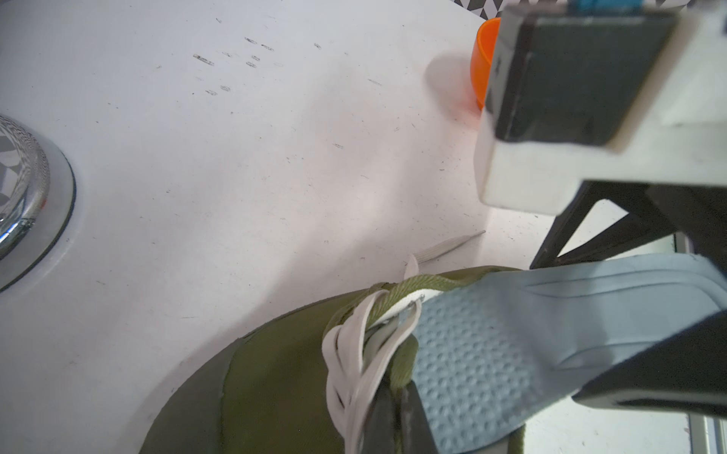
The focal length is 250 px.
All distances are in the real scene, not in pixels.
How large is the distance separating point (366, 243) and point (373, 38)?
0.268 metres

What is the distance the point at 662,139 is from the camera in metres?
0.064

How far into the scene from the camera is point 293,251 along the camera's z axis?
0.204 meters

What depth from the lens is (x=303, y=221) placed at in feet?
0.706

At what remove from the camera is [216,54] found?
0.267m

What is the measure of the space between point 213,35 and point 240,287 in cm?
26.9

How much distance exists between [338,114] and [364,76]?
0.219ft

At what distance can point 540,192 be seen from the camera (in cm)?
7.8

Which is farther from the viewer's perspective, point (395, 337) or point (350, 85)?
point (350, 85)

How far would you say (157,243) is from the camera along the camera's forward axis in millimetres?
188

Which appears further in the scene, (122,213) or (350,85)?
(350,85)

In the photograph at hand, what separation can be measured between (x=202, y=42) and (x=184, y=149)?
134mm

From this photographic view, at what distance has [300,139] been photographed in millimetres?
246

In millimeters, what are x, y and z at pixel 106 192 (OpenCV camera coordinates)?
(-209, -33, 195)

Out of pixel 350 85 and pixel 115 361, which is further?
pixel 350 85

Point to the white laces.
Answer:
(353,366)

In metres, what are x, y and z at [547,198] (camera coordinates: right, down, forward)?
(0.052, -0.012, 0.079)

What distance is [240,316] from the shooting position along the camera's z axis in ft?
0.590
